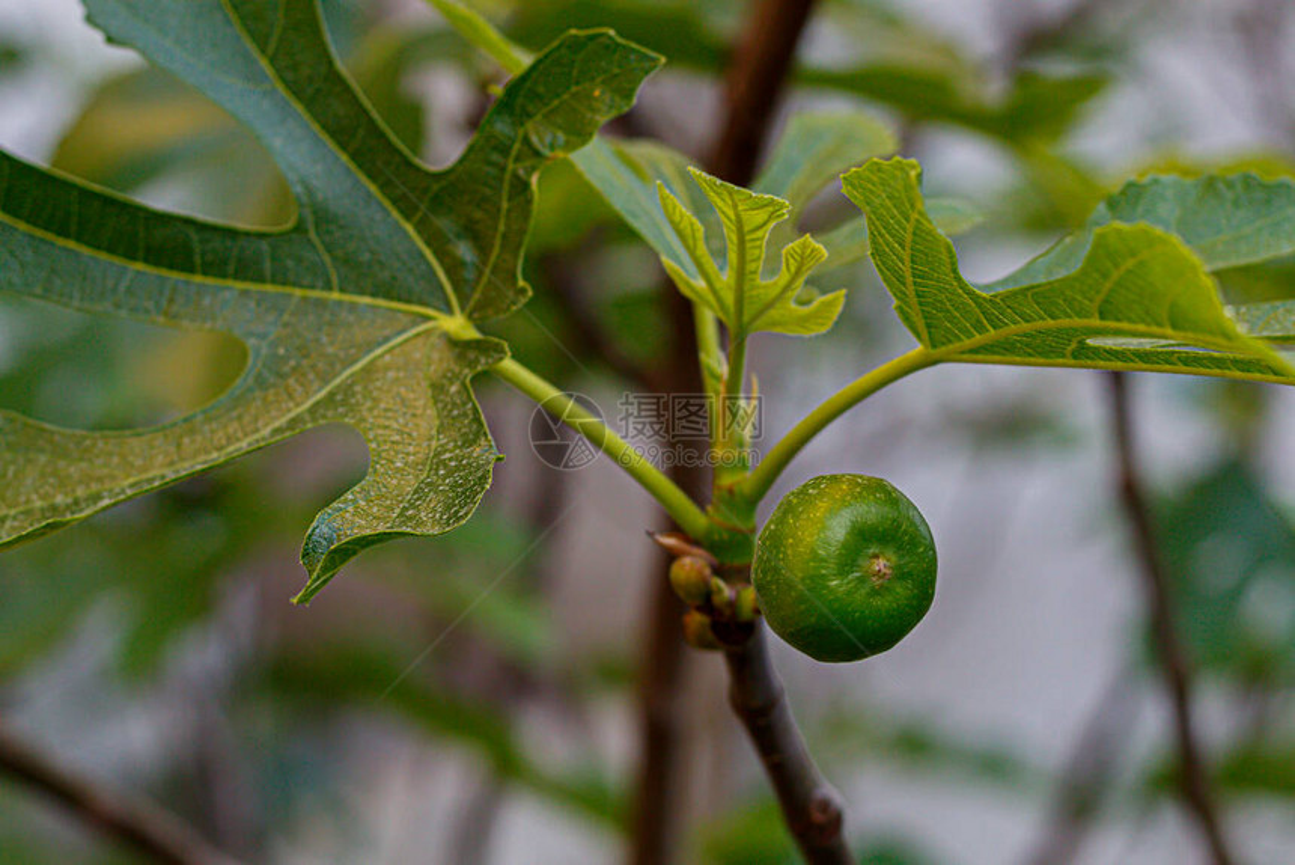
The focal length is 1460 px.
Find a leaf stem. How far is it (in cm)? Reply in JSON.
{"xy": [609, 445], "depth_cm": 20.5}
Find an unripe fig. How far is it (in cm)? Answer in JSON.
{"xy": [844, 567], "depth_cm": 18.6}
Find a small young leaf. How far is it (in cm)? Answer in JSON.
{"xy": [747, 264], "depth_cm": 20.1}
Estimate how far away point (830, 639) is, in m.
0.186
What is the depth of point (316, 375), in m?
0.221
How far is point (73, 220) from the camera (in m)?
0.221
